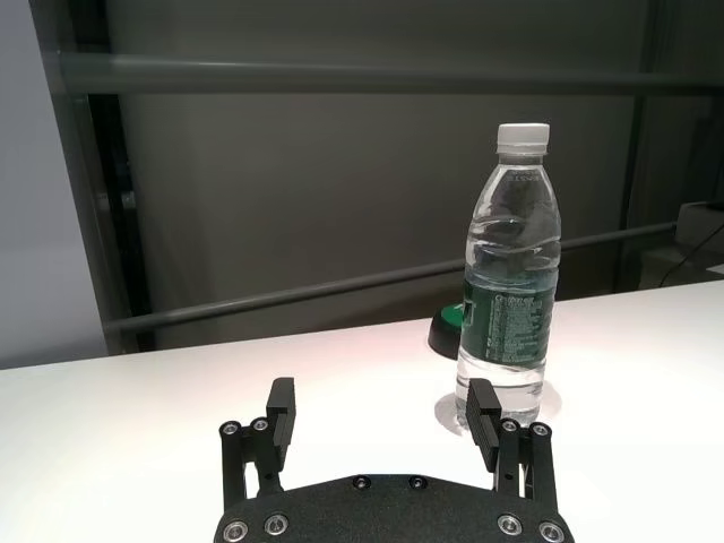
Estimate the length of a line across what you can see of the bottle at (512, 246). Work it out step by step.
Physical size ≈ 18.6 cm
Edges: (501, 405), (522, 124)
Size in pixels = sqrt((522 - 501)^2 + (405 - 124)^2) = 282 px
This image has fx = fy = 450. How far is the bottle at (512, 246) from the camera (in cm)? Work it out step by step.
Depth = focal length * physical size / size in pixels = 450 * 18.6 / 282 = 29.7 cm
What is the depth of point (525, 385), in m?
0.301
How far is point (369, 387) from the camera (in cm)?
39.5
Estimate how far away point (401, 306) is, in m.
1.075
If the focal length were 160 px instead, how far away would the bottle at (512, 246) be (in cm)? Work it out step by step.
Depth = focal length * physical size / size in pixels = 160 * 18.6 / 282 = 10.6 cm
